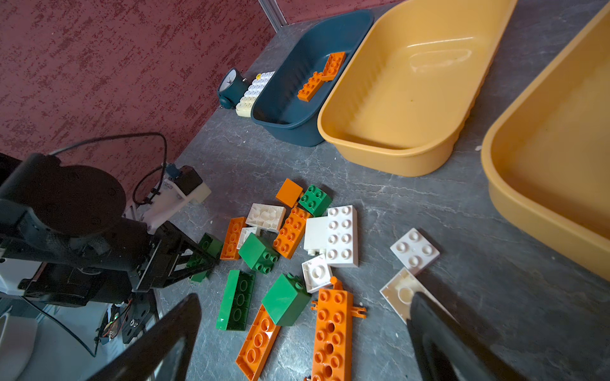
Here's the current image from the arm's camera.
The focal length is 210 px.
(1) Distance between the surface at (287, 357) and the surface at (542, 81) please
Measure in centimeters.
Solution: 33.2 centimeters
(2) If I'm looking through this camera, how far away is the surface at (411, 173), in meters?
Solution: 0.238 meters
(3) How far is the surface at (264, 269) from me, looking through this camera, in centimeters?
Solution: 28.4 centimeters
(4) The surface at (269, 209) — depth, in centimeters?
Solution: 32.1 centimeters
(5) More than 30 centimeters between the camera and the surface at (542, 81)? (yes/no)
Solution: No
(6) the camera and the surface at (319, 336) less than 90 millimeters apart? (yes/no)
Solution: No
